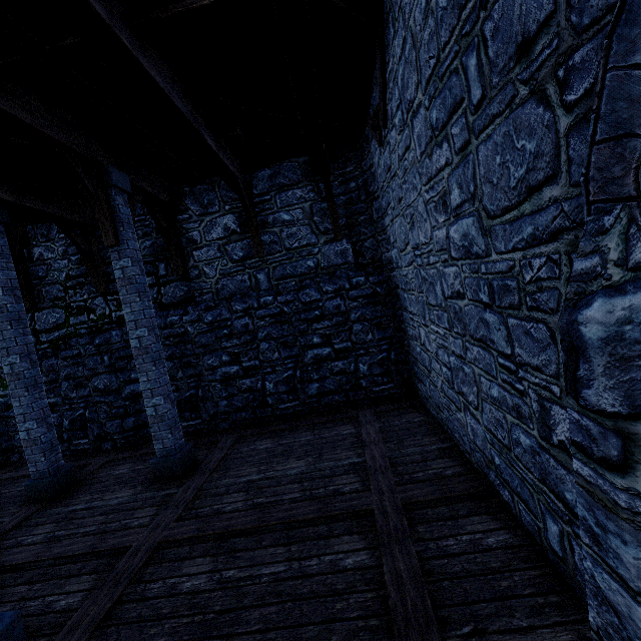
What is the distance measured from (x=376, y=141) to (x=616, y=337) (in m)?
5.61

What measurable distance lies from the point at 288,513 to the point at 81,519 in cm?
344

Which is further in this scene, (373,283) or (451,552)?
(373,283)

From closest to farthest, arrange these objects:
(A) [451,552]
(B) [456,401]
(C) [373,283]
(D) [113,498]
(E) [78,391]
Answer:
(A) [451,552], (B) [456,401], (D) [113,498], (C) [373,283], (E) [78,391]

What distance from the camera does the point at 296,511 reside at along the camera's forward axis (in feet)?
12.9

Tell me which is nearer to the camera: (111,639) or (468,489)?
(111,639)

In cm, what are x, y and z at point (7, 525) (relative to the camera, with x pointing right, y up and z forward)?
(-499, -326, 511)

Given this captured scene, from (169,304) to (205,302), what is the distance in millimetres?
1008

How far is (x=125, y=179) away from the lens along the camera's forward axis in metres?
5.71

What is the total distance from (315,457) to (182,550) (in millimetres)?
2241

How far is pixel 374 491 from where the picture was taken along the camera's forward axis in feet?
13.2

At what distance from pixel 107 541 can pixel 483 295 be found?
536 cm

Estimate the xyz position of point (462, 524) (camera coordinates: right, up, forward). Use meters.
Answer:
(1.43, -2.06, 3.24)

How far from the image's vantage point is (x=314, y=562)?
3146 mm

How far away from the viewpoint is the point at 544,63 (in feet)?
5.45

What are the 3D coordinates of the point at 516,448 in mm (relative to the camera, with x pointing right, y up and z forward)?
(1758, -1146, 2877)

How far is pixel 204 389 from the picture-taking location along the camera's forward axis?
7598 millimetres

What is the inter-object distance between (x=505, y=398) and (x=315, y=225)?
590 centimetres

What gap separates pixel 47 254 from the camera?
8258 millimetres

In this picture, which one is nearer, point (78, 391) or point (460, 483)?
point (460, 483)

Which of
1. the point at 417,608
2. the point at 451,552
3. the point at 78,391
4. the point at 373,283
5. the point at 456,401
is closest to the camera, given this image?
the point at 417,608

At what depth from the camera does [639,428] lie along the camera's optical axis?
1320 millimetres

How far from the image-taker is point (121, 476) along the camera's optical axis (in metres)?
6.18
